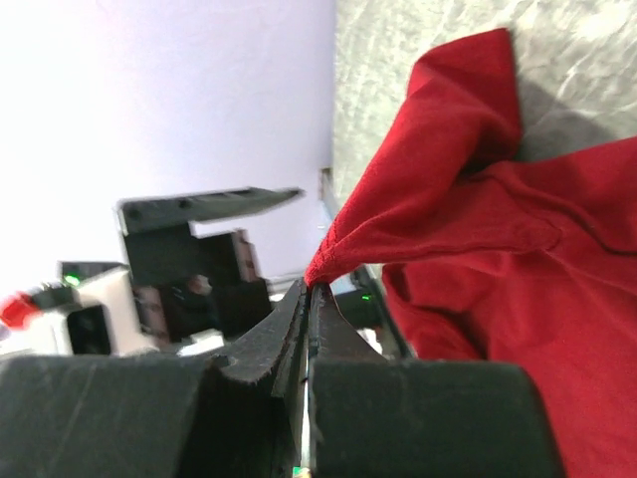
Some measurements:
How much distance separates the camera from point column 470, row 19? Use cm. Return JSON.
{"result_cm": 27.1}
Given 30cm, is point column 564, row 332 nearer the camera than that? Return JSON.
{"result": true}
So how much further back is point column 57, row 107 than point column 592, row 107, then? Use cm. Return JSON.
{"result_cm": 35.0}
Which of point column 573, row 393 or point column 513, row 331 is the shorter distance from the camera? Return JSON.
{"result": "point column 573, row 393"}
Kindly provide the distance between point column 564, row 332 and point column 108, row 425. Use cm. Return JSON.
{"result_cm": 26.5}
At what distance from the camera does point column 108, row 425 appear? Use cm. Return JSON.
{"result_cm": 3.0}
